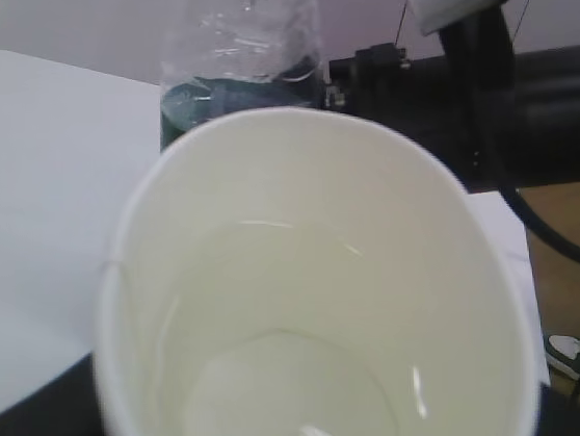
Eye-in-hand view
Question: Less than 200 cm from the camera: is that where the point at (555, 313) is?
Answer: yes

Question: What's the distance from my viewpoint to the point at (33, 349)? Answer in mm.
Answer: The camera is 283 mm from the point at (33, 349).

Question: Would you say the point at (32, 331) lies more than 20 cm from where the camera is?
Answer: yes

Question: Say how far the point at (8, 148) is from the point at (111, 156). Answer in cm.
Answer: Somewhere around 8.3 cm.

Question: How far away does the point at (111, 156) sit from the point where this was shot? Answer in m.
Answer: Maybe 0.434 m.

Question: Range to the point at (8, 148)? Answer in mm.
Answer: It's about 424 mm away.

